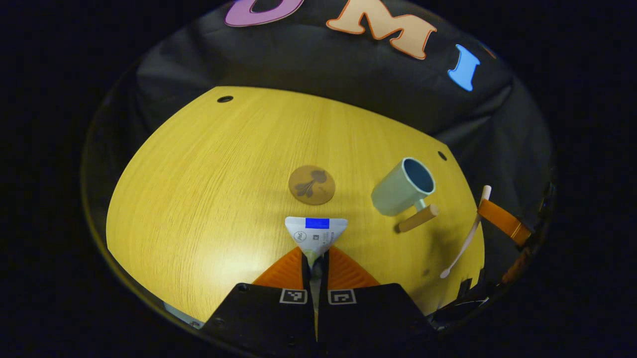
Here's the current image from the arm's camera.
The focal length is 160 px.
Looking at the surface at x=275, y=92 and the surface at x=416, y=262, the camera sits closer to the surface at x=416, y=262.
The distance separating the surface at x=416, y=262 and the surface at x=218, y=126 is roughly 54 centimetres.
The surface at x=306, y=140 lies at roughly 34 centimetres from the camera.
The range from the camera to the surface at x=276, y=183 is 26 centimetres.
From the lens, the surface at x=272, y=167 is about 28 centimetres away.
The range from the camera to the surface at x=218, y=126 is 30 centimetres.
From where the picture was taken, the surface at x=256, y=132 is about 32 centimetres away.
